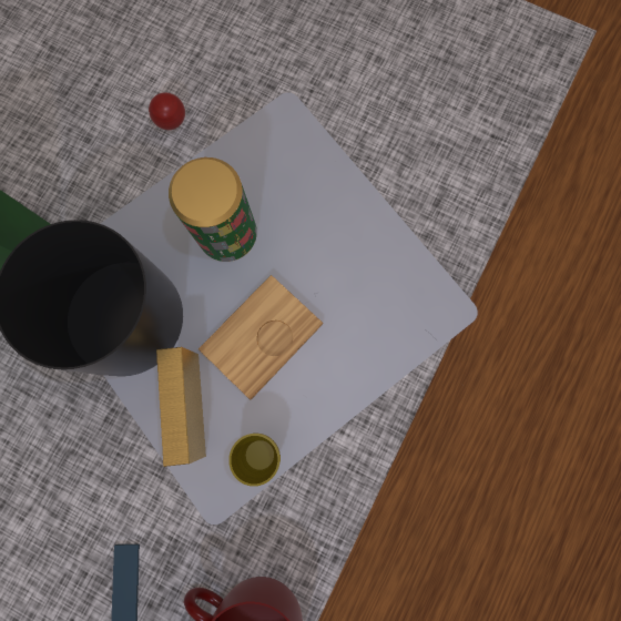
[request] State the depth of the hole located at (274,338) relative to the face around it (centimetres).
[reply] 0.6
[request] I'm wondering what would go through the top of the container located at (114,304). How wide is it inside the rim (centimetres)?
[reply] 12.5
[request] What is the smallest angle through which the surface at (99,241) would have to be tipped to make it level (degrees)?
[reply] 90
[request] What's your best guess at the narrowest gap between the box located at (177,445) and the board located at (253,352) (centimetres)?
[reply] 0.4
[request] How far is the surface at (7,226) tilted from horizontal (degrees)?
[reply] 90
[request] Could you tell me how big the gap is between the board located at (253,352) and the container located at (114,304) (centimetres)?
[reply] 2.7
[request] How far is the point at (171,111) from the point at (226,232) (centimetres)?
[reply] 18.4
